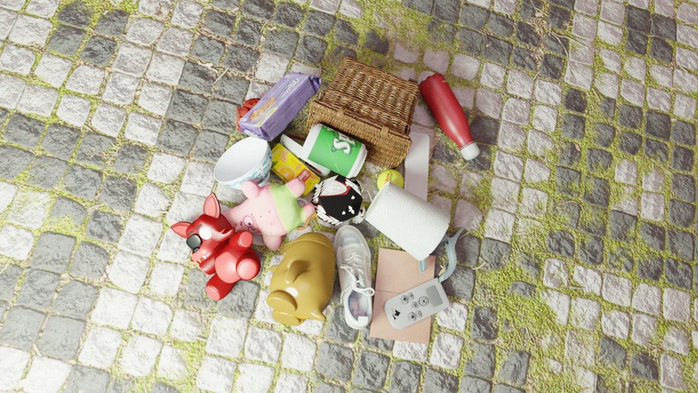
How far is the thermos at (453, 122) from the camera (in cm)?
129.4
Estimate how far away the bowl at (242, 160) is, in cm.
115.4
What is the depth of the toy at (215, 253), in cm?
109.1
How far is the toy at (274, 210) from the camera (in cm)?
113.4
